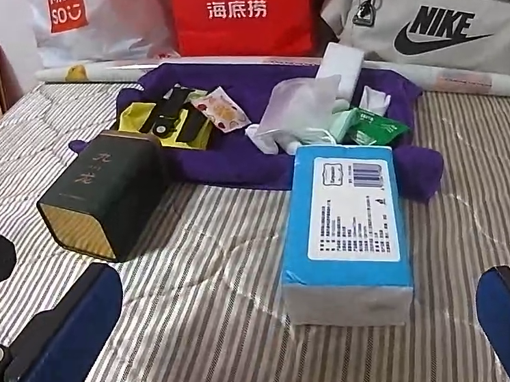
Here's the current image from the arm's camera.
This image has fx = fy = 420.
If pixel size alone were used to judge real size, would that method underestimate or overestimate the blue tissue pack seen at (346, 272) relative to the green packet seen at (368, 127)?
overestimate

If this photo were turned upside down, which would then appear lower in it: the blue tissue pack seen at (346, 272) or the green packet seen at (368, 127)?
the green packet

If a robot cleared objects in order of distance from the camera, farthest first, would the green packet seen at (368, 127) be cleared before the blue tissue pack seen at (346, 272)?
yes

